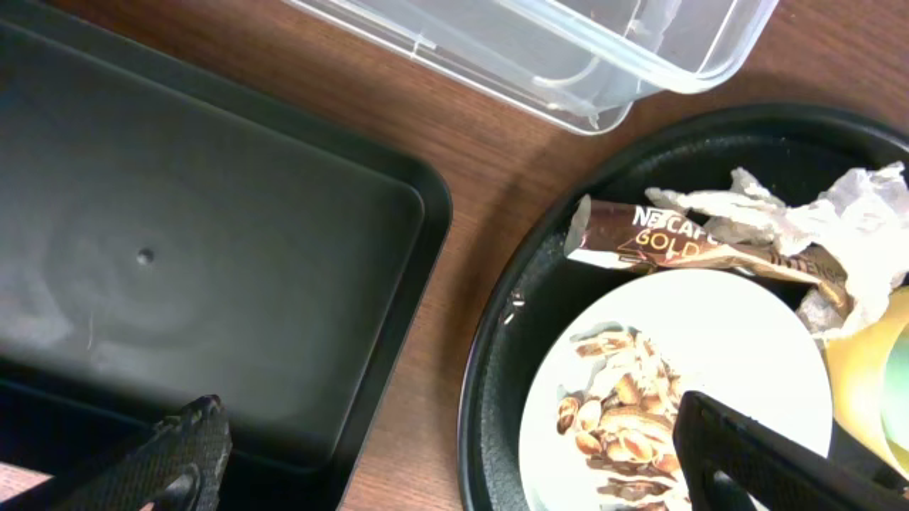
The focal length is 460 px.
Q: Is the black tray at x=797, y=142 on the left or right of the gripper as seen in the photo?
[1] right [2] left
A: 1
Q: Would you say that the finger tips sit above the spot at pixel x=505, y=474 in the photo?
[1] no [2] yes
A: 2
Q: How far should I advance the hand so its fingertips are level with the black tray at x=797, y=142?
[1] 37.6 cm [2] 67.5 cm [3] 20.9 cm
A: 3
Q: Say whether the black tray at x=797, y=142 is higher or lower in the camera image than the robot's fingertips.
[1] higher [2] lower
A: 1
